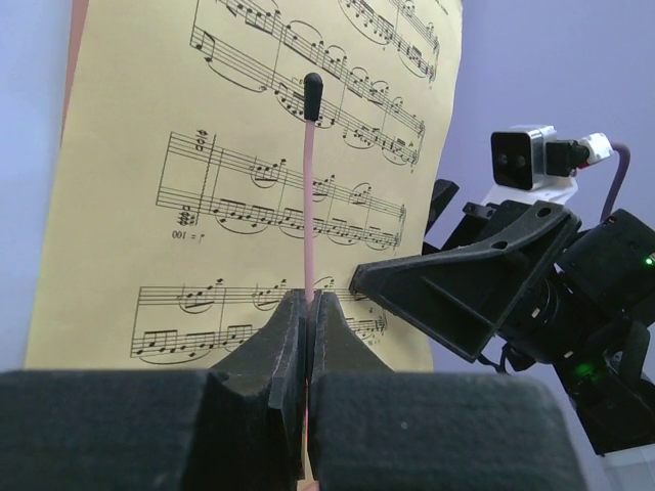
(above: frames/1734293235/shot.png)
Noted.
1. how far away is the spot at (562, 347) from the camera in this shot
The depth is 0.286 meters.
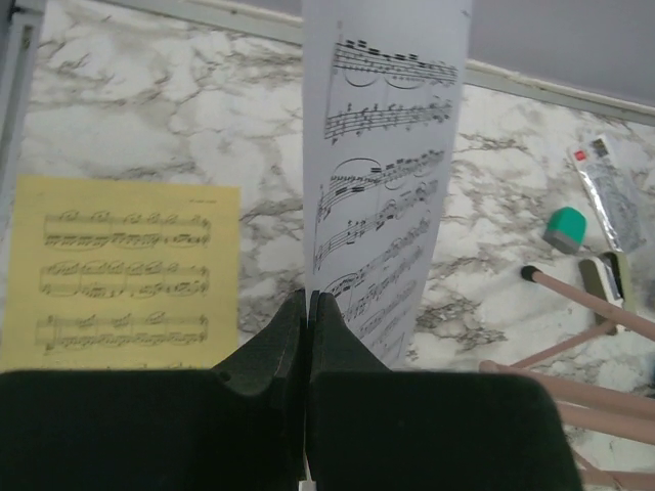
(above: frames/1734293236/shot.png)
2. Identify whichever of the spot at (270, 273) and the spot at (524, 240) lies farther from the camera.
I'd go with the spot at (524, 240).
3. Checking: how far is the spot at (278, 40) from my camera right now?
Estimated at 0.467 meters.
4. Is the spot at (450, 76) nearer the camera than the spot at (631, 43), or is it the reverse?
The spot at (450, 76) sits closer.
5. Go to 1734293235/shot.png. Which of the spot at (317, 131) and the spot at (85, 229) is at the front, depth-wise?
It looks like the spot at (85, 229) is nearer.
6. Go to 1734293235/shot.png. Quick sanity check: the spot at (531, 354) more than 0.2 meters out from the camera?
yes
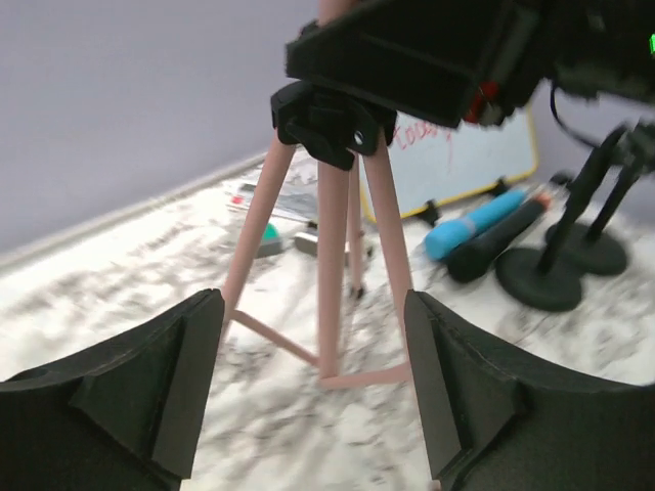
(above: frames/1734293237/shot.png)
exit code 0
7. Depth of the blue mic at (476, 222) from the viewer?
Close to 0.562 meters.
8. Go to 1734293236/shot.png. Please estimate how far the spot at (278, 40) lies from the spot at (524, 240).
That's roughly 0.393 meters.
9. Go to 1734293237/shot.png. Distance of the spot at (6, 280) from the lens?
It's about 0.504 meters away.
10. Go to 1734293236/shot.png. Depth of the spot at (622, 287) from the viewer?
The depth is 0.510 meters.
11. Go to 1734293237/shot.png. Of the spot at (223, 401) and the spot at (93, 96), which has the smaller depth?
That's the spot at (223, 401).
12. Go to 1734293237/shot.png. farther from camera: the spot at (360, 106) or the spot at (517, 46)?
The spot at (360, 106) sits farther back.
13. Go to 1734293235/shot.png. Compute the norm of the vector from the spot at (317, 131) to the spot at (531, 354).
Best guess: 0.232 meters.
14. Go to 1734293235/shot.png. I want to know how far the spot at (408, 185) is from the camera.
It's roughly 0.239 meters from the lens.
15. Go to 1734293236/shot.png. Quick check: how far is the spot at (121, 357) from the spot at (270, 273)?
I get 0.165 meters.
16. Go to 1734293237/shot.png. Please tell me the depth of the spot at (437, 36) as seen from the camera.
0.157 meters.
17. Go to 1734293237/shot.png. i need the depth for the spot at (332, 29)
0.164 meters, roughly.
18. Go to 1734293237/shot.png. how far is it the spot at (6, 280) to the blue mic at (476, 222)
0.624 meters
